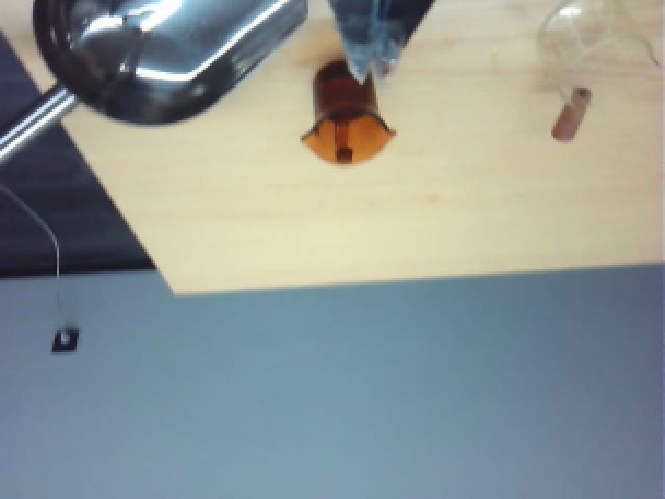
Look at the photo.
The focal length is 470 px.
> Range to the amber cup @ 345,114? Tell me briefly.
Approximately 0.34 m.
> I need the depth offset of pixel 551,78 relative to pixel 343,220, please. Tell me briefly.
Around -0.16 m, I think.
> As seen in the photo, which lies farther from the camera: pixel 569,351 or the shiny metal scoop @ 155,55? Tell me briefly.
Pixel 569,351 sits farther back.
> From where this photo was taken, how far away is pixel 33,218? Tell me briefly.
I'd estimate 1.73 m.
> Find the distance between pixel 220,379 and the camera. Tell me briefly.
Depth: 1.69 m.
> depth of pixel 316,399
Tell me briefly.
It's roughly 1.65 m from the lens.
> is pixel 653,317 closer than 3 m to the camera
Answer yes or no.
yes
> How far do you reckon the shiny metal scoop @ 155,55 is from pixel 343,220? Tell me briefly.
Best guess: 0.28 m.
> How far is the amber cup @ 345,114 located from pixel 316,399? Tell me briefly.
It's about 1.44 m.
